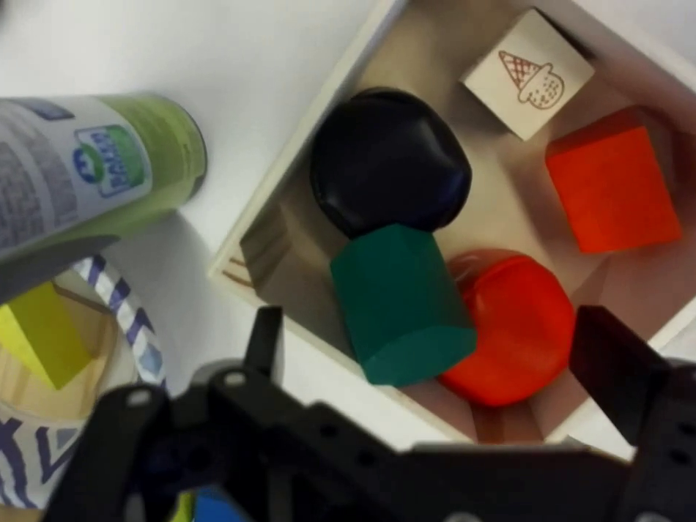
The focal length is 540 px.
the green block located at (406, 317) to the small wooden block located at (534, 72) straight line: 91 millimetres.
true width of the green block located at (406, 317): 35 millimetres.
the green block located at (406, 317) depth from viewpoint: 153 millimetres.
